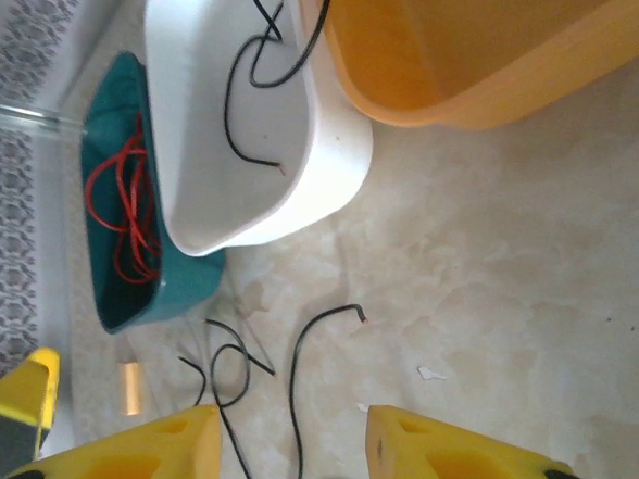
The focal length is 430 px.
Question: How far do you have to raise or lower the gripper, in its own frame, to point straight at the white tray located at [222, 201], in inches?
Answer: down 1.2 in

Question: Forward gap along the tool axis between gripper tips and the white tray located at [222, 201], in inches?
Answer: roughly 10.3 in

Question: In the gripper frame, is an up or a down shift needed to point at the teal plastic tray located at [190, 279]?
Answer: down

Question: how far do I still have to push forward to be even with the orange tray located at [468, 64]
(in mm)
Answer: roughly 163 mm

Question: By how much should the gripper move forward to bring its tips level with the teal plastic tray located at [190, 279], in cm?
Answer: roughly 23.1 cm

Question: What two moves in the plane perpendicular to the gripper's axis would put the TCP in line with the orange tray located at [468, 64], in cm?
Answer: right 8.8 cm and up 7.1 cm

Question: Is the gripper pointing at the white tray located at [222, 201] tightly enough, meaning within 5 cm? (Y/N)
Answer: N

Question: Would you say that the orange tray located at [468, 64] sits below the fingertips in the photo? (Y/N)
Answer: N

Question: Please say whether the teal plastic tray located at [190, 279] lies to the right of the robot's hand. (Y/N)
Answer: N

